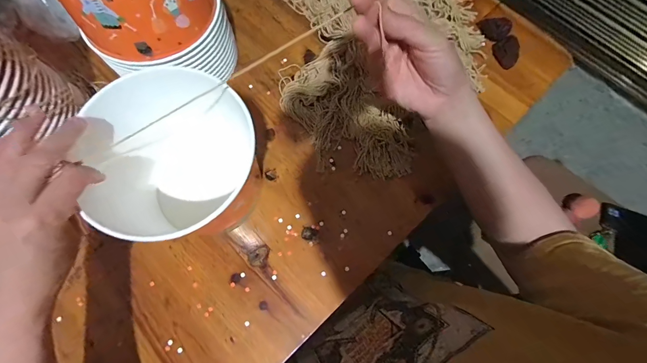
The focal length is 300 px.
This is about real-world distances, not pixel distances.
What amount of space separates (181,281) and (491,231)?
367 millimetres

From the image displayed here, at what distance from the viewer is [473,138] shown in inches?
11.87

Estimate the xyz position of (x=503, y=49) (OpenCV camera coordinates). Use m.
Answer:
(0.269, -0.197, 0.452)

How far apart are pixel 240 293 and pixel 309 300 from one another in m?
0.082

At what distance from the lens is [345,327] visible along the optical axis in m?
0.357

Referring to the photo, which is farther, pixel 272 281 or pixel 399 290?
pixel 399 290

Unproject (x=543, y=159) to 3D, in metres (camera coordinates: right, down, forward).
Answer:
(0.515, -0.051, 0.708)

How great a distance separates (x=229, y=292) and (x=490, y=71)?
472 millimetres

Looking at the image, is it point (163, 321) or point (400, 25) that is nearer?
point (400, 25)

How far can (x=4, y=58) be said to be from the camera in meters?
0.291

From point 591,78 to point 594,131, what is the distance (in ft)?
0.716

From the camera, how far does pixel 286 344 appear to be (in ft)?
1.134

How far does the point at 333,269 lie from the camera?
14.47 inches

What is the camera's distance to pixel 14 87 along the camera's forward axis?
0.979ft

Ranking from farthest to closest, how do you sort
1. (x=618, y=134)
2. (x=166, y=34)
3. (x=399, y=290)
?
(x=618, y=134) > (x=399, y=290) > (x=166, y=34)

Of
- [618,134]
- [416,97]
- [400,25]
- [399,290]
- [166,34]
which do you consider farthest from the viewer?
[618,134]

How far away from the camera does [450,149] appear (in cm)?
32.1

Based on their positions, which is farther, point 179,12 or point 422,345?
point 179,12

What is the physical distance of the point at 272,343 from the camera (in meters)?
0.346

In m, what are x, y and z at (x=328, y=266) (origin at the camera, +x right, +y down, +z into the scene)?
(0.006, 0.104, 0.368)

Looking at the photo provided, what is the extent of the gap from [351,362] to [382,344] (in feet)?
0.121

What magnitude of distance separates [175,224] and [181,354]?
14.7 cm

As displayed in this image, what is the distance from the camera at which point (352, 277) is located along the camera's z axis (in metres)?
0.364
